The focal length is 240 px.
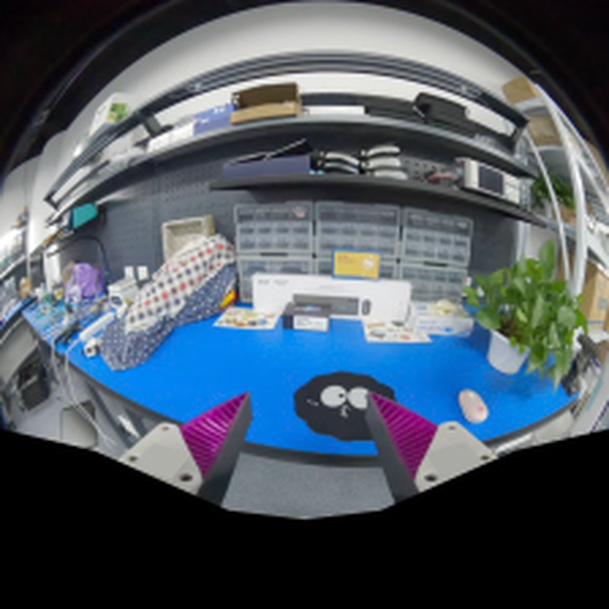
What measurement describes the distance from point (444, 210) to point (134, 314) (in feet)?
4.065

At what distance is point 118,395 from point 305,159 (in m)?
0.842

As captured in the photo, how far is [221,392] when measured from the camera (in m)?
0.470

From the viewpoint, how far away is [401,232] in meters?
0.733

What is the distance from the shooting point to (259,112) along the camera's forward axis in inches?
22.82

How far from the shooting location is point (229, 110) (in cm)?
61.7

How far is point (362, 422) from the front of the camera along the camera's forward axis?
0.394 m

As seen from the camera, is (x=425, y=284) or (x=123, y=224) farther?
(x=123, y=224)

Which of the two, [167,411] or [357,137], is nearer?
[167,411]

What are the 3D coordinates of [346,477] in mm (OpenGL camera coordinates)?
(211, -880, -953)

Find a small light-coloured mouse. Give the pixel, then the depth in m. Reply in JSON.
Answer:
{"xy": [474, 409], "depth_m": 0.346}

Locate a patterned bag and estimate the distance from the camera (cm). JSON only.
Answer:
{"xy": [167, 286], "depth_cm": 70.5}

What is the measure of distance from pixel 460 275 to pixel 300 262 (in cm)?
60.5

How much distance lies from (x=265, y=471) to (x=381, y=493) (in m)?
0.607

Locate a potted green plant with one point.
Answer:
[531,308]

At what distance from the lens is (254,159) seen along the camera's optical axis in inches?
26.94

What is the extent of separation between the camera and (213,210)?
0.977 m

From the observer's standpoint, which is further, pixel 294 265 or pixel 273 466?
pixel 273 466

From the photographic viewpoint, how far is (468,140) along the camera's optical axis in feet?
1.652

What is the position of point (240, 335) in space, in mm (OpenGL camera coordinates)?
(-197, -98, -706)
